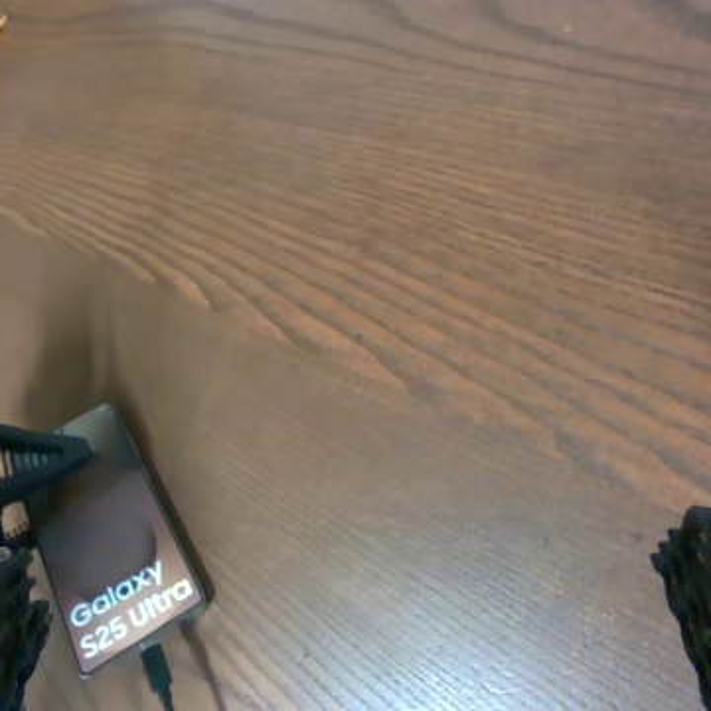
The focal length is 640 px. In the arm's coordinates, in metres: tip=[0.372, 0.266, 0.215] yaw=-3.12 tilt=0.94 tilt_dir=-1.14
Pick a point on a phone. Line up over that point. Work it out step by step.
Phone: at (127, 589)
Where the gripper would land: (574, 617)
Gap right in the image: about -0.249 m
Gap up in the image: about 0.015 m
Image right, in the arm's axes = (cos(yaw), sin(yaw)) = (cos(-3.12), sin(-3.12)) = (-1.000, -0.022)
Image up, in the arm's axes = (-sin(yaw), cos(yaw)) = (0.022, -1.000)
Move = gap right * image right + gap up * image up = -0.249 * (-1.000, -0.022) + 0.015 * (0.022, -1.000) = (0.249, -0.010) m
New position = tip + move = (0.372, 0.266) + (0.249, -0.010) = (0.621, 0.256) m
Length of the move = sqrt(0.249^2 + (-0.010)^2) = 0.249 m
Lined up before moving (within 0.02 m)? 0.249 >= 0.02, so no
